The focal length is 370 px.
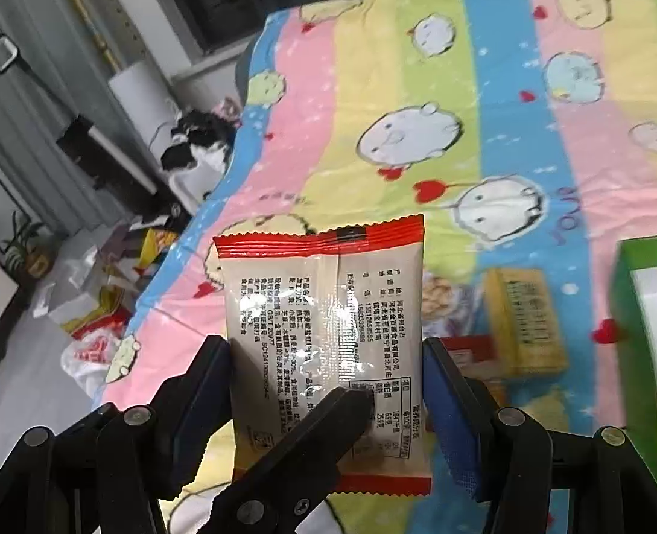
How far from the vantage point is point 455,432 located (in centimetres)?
8.0

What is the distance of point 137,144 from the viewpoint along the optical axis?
1283mm

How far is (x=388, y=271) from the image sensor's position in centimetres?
11.2

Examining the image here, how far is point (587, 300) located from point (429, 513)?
0.211 metres

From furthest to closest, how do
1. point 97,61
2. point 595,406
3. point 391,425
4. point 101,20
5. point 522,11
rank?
point 97,61
point 101,20
point 522,11
point 595,406
point 391,425

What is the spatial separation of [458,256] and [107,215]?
1.884m

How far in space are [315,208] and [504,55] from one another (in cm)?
39.4

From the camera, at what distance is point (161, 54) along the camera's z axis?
3.691ft

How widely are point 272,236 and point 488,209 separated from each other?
1.055 feet

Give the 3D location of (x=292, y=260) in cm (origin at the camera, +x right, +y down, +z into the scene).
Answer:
(-1.1, -0.2, 11.7)

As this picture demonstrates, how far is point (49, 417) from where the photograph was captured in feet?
3.410

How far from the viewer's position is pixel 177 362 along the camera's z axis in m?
0.371

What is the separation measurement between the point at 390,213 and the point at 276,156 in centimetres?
26.9

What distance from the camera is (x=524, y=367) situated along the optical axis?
0.233 meters

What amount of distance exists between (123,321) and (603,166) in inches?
42.57

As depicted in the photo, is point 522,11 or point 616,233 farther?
point 522,11

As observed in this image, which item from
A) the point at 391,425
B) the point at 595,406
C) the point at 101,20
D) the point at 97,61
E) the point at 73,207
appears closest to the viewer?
the point at 391,425

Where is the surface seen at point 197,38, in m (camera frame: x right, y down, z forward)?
(-0.498, -0.864, 1.158)

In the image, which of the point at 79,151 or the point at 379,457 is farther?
the point at 79,151

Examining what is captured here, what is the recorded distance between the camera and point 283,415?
113mm

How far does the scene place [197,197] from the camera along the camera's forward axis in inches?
29.86

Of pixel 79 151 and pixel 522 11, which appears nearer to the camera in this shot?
pixel 522 11

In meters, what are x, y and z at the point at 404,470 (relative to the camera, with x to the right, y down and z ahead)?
(0.025, 0.066, 0.106)
